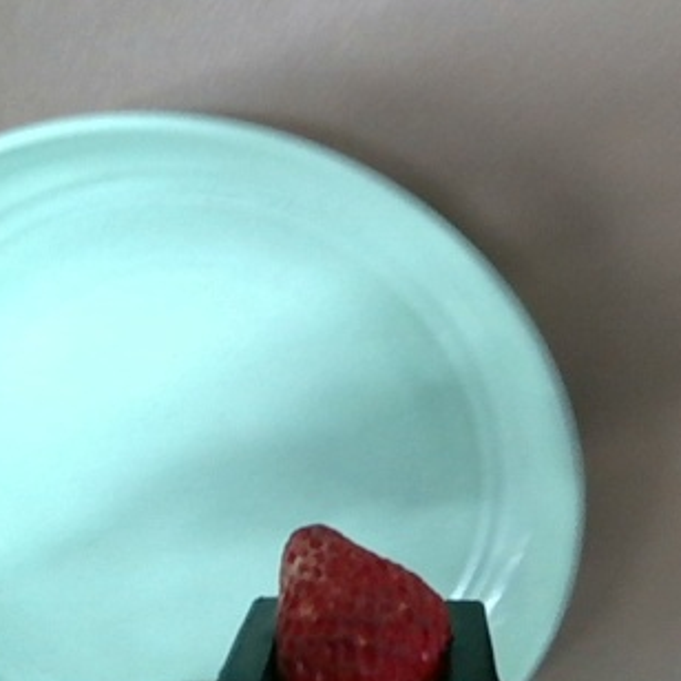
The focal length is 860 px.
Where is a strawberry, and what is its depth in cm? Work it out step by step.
Pixel: (359, 637)
Edges: (275, 646), (449, 646)
Size in the image = 449 - 275 = 174 px
Real size ≈ 2.8 cm
Distance from the camera = focal length × real size / size in the image = 860 × 2.8 / 174 = 13.8 cm
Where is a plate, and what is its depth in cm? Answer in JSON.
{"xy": [38, 430], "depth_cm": 22.1}
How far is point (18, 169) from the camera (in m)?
0.188
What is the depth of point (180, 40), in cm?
19.9
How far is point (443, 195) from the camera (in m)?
0.211
